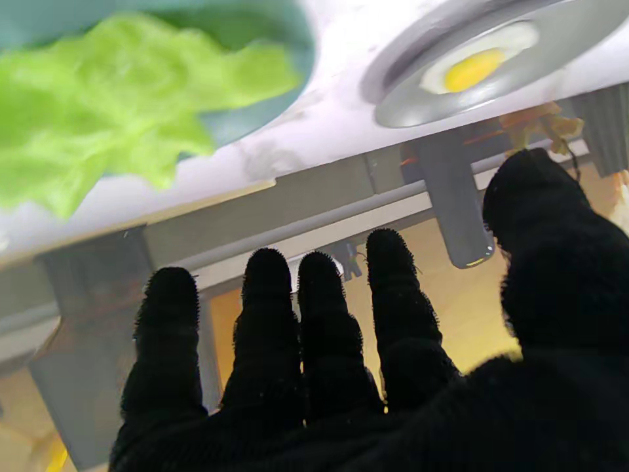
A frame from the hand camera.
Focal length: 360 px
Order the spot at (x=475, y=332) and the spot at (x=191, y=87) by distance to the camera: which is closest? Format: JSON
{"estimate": "spot at (x=191, y=87)"}
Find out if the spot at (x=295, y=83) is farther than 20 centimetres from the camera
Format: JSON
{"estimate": false}
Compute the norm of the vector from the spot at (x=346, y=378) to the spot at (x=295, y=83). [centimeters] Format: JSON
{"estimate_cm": 11.3}
